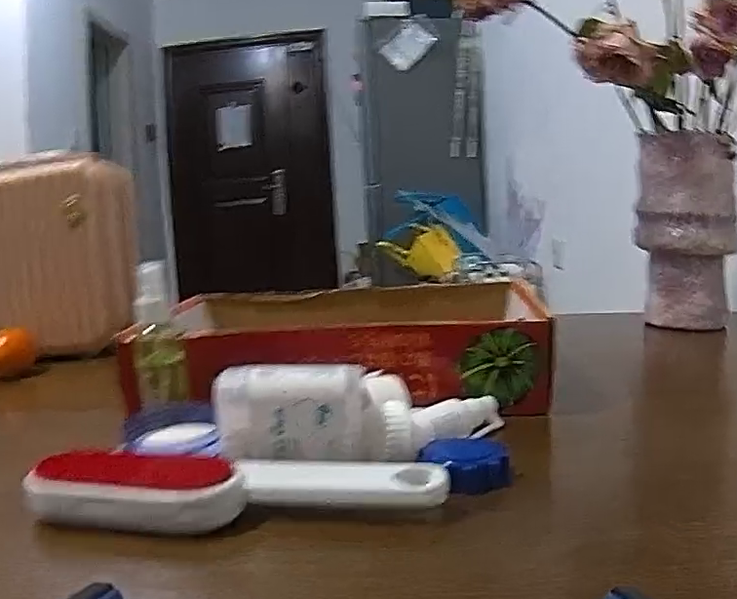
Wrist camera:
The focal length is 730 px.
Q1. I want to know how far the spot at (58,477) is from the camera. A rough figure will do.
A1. 35 centimeters

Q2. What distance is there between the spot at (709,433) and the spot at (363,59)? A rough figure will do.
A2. 306 centimeters

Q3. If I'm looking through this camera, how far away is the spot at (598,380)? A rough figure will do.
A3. 59 centimeters

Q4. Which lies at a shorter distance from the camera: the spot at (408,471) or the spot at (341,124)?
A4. The spot at (408,471)

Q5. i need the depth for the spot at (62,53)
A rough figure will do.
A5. 317 centimeters

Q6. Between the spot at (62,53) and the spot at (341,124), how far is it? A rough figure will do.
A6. 219 centimeters

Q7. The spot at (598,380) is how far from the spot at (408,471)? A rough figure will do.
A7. 29 centimeters

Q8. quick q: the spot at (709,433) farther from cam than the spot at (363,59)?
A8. No

